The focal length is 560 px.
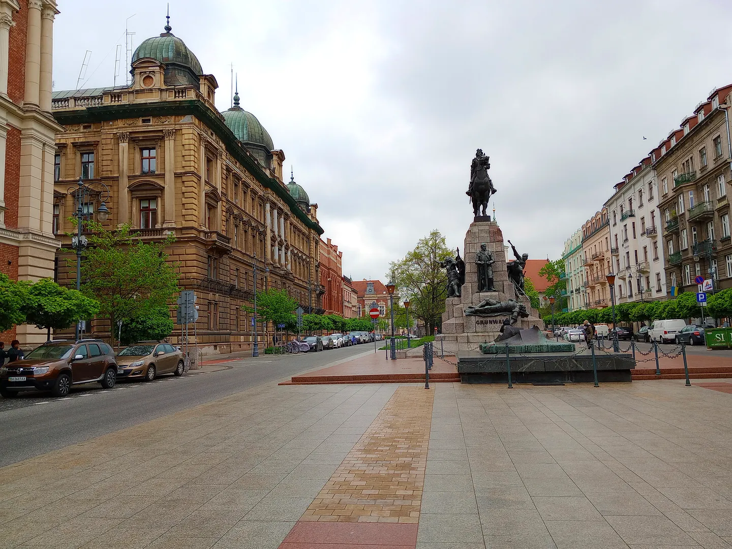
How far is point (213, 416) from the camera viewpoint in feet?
35.6

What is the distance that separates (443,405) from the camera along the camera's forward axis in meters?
11.4

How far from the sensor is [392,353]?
26812mm

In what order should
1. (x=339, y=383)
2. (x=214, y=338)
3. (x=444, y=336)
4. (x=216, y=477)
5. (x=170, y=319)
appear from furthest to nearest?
(x=214, y=338) → (x=170, y=319) → (x=444, y=336) → (x=339, y=383) → (x=216, y=477)

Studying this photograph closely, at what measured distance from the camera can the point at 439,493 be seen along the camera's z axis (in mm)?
5332

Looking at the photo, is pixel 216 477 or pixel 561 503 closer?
pixel 561 503

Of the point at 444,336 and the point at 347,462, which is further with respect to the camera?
the point at 444,336

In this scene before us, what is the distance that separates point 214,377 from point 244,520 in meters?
18.5

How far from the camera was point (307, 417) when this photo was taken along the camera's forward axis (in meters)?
10.4

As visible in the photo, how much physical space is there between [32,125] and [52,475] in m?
24.6

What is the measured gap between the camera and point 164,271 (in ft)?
99.7

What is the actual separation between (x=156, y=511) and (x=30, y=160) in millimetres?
26089

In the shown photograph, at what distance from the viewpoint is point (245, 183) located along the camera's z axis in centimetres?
5506

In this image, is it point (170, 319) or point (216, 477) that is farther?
point (170, 319)

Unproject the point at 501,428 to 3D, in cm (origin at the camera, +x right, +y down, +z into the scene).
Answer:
(207, 235, 859)

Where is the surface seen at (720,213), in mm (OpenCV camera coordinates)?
(27126, -4654, 43156)

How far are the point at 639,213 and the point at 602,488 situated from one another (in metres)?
62.7

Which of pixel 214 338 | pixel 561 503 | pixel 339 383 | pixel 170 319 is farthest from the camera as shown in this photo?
pixel 214 338

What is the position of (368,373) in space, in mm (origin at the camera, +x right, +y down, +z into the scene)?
(92, 3242, 18469)

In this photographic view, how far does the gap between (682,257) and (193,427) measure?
50.1 metres

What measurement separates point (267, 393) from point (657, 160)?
171ft

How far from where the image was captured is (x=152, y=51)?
46.1 meters

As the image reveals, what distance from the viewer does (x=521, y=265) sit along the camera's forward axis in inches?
1068
